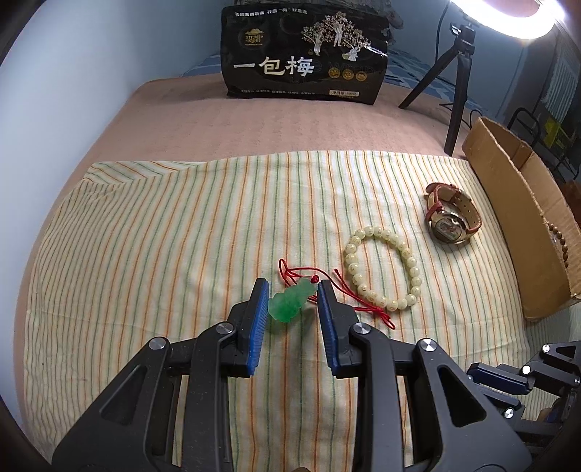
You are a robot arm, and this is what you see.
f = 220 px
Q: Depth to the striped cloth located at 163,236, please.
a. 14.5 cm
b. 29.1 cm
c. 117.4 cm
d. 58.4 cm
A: a. 14.5 cm
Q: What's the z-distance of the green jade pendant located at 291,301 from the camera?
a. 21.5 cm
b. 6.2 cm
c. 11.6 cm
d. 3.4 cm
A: c. 11.6 cm
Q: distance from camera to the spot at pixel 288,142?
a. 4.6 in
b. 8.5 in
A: b. 8.5 in
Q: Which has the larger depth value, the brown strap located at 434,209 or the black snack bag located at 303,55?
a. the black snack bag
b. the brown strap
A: a. the black snack bag
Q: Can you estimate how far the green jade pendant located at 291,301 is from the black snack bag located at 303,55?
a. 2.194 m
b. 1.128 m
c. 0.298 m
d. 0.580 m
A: c. 0.298 m
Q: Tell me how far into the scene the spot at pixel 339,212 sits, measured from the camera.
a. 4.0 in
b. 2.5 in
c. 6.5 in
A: c. 6.5 in
